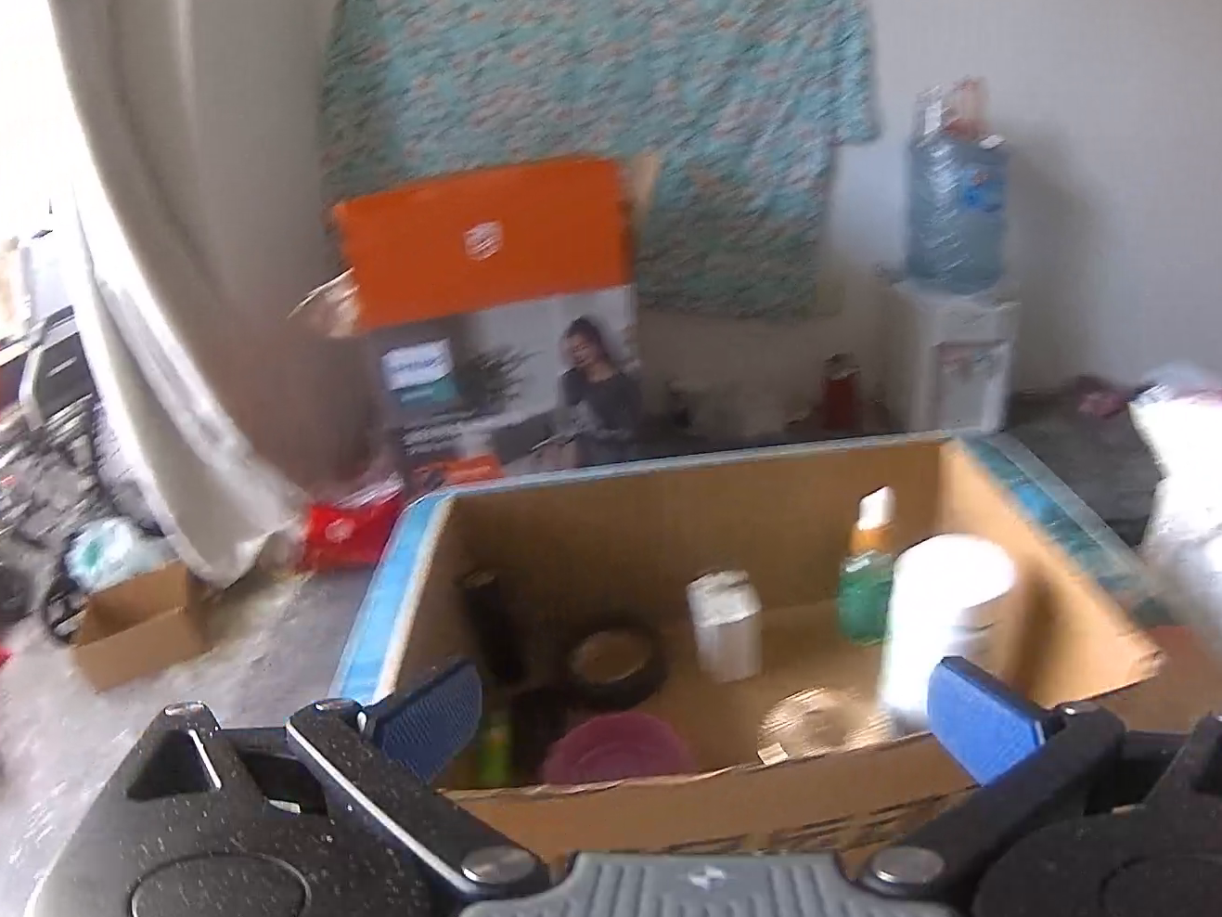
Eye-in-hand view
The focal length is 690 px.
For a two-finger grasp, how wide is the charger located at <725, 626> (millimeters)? 40 millimeters
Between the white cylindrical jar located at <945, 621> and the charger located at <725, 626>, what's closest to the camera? the white cylindrical jar
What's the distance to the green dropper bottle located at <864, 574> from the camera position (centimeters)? 40.4 centimeters
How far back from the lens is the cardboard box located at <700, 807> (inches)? 8.6 inches
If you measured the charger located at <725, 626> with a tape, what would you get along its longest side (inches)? 2.6 inches
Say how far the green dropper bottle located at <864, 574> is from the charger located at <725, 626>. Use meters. 0.090 meters
